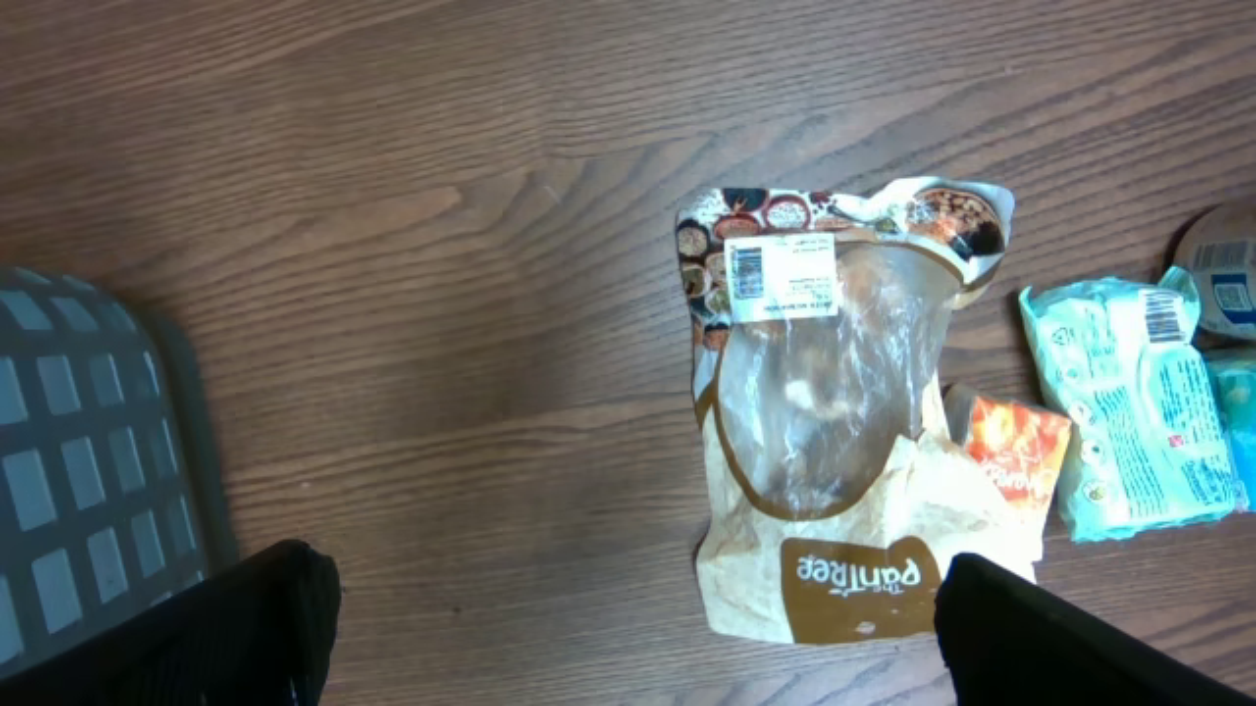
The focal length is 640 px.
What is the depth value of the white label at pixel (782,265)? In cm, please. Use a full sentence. The camera is separated from the white label at pixel (782,265) by 28.6 cm.
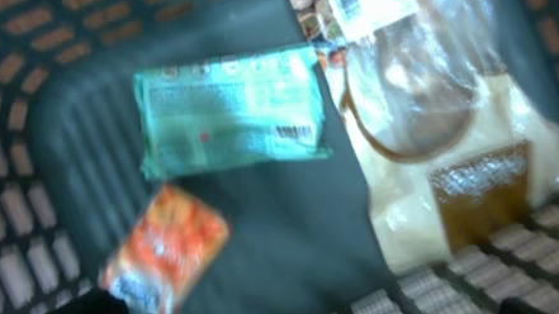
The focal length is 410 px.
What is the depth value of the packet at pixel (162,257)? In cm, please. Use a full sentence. The camera is separated from the packet at pixel (162,257) by 25.9 cm.
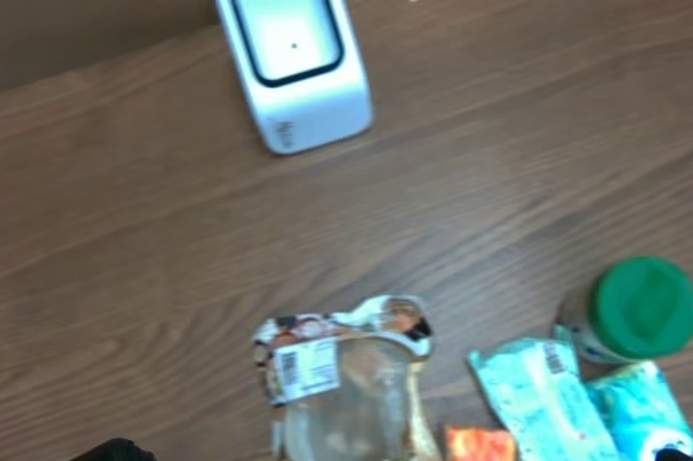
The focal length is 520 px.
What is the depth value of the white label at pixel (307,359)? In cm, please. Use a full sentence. The camera is separated from the white label at pixel (307,359) by 37.7 cm.
